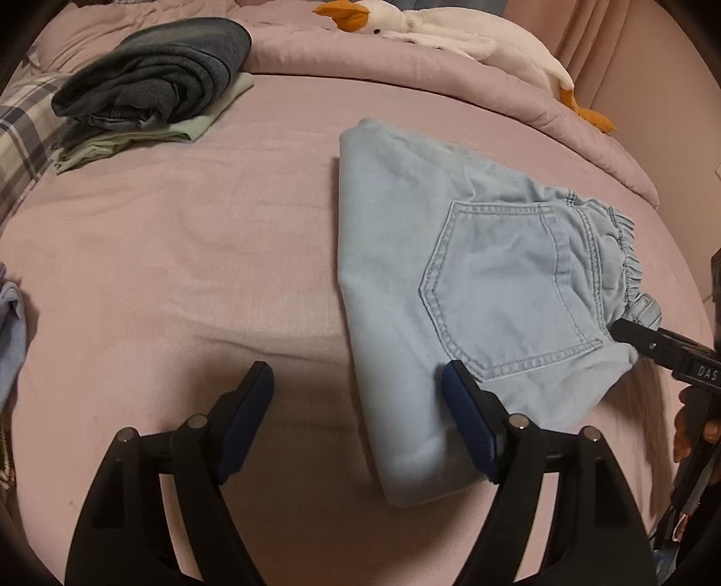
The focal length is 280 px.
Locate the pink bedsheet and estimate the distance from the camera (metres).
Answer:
[202,271], 0.128 metres

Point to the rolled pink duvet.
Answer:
(406, 86)

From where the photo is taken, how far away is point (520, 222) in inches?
5.65

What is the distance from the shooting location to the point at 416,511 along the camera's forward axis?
86 millimetres

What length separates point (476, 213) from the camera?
0.460ft

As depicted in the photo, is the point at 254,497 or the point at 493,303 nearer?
the point at 254,497

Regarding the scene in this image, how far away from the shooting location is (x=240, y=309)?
0.398ft

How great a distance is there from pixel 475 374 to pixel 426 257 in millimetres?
60

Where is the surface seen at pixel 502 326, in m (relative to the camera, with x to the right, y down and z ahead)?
(0.072, 0.016, 0.127)

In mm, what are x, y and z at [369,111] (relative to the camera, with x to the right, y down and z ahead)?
(9, -207, 264)

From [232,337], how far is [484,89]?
51.0 cm

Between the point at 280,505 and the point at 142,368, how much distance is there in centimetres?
8.6

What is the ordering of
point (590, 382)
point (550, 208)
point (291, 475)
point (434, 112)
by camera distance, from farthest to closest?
point (434, 112) > point (550, 208) > point (590, 382) > point (291, 475)

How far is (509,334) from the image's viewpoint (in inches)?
4.97

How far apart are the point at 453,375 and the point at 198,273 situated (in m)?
0.130

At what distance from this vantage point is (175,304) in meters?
0.115

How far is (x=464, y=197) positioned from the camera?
0.141 metres

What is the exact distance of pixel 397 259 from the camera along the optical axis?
12.8 centimetres

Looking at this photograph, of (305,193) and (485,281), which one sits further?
(305,193)
